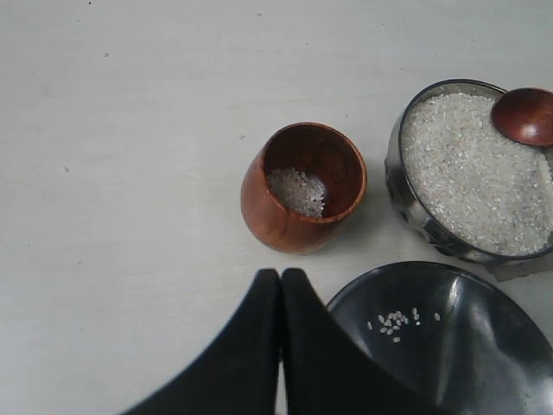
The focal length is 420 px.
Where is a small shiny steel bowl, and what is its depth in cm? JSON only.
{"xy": [399, 202], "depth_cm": 29.5}
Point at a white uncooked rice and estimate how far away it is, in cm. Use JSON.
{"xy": [474, 172], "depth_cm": 30.2}
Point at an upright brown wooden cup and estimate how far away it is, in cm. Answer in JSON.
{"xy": [289, 220], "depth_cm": 23.9}
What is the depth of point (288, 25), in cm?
39.7
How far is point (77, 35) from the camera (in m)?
0.344
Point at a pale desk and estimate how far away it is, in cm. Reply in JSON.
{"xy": [130, 172], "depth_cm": 30.6}
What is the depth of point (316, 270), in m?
0.307
